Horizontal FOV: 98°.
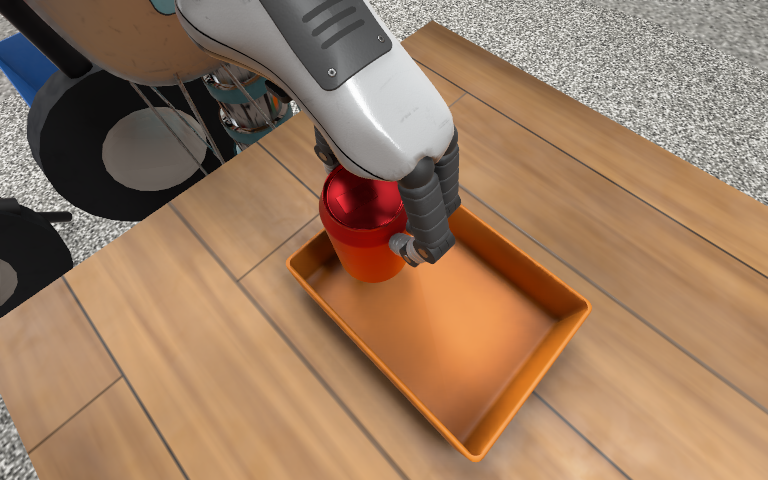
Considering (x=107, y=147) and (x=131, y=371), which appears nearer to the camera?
(x=131, y=371)

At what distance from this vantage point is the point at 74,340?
0.34 metres

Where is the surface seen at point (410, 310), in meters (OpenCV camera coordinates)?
(0.027, 0.071, 0.340)

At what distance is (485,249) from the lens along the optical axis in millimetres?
344

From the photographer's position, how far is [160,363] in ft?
1.07

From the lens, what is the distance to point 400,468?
0.28 metres

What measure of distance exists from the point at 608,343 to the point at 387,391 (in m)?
0.22

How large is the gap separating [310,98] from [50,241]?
1.41 m

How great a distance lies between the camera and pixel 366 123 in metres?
0.12

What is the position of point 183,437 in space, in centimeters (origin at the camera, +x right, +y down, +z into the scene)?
(-17.7, 17.5, 29.9)

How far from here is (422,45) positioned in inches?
20.50

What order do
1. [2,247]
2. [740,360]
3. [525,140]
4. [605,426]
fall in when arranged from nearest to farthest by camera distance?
[605,426], [740,360], [525,140], [2,247]

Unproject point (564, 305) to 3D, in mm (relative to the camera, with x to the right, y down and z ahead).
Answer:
(165, 60, 308)

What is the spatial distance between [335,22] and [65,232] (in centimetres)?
178.3

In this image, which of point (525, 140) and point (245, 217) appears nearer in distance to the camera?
point (245, 217)

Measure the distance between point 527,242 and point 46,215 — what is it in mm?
1654

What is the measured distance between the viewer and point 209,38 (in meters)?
0.12

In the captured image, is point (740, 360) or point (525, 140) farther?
point (525, 140)

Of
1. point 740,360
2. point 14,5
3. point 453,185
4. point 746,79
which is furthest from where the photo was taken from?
point 746,79

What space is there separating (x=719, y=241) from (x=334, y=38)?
1.522 feet

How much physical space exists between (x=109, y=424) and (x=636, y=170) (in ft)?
2.03

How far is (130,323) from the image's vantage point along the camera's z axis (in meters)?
0.34

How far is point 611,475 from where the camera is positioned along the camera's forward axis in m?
0.28
